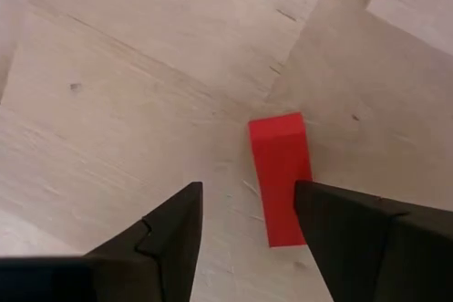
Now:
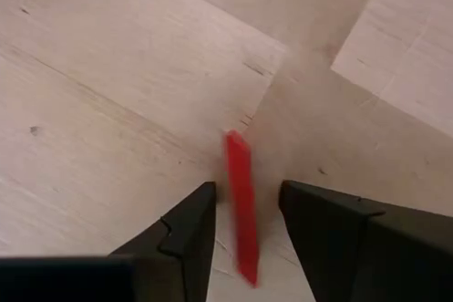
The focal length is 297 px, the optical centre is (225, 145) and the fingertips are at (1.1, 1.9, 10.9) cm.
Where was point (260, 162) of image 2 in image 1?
[291, 109]
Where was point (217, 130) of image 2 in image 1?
[248, 77]
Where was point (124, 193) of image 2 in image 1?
[161, 145]
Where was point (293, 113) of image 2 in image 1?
[326, 58]
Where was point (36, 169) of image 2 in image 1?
[79, 124]
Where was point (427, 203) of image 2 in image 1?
out of view
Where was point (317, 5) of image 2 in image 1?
out of view
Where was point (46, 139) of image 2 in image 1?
[86, 95]
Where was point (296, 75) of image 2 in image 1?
[329, 18]
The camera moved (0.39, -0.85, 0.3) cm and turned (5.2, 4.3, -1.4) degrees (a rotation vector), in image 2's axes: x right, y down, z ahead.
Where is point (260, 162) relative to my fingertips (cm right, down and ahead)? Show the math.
In image 1: (291, 109)
Lens distortion: small
Corrected for the turn = (291, 109) rotated by (-5.2, -4.3, 1.4) degrees = (268, 138)
Disparity in y = 138 - 162 = -24 px
Pixels from centre = 138 - 145 = -7 px
Depth = (focal length · move down - pixels from centre · move ahead) / disparity = (297 · (-0.85) - (-7) · 0.3) / (-24) = (-252.45 - (-2.1)) / (-24) = -250.35 / (-24) = 10.4 cm
Right of the camera = (x - centre x) · depth / focal length = (260 - 225) · 10.4 / 297 = 1.2 cm
Down from the camera = (y - centre y) · depth / focal length = (162 - 145) · 10.4 / 297 = 0.6 cm
Offset = (right, down, depth) - fingertips = (1.2, 0.6, 10.4) - (1.1, 1.9, 10.9) = (0.1, -1.3, -0.5) cm
Between the fingers? maybe
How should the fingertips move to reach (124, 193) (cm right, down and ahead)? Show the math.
In image 1: (161, 145)
Lens distortion: small
Corrected for the turn = (161, 145) rotated by (-5.2, -4.3, 1.4) degrees = (137, 170)
Disparity in y = 170 - 193 = -23 px
Pixels from centre = 170 - 145 = 25 px
Depth = (focal length · move down - pixels from centre · move ahead) / disparity = (297 · (-0.85) - 25 · 0.3) / (-23) = (-252.45 - 7.5) / (-23) = -259.95 / (-23) = 11.3 cm
Right of the camera = (x - centre x) · depth / focal length = (124 - 225) · 11.3 / 297 = -3.8 cm
Down from the camera = (y - centre y) · depth / focal length = (193 - 145) · 11.3 / 297 = 1.8 cm
Offset = (right, down, depth) - fingertips = (-3.8, 1.8, 11.3) - (1.1, 1.9, 10.9) = (-4.9, -0.1, 0.4) cm
Between the fingers? maybe
